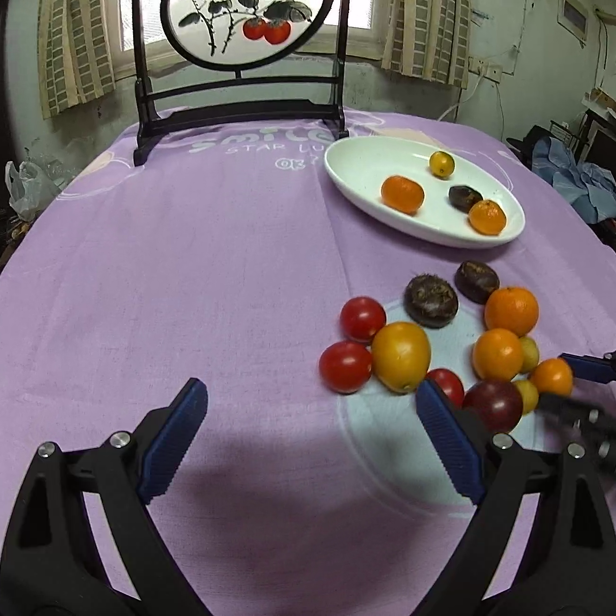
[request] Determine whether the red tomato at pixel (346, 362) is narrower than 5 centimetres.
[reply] Yes.
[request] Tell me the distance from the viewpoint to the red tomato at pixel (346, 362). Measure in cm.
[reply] 15.4 centimetres.
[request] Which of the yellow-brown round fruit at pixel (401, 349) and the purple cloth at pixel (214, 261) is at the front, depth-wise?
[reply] The yellow-brown round fruit.
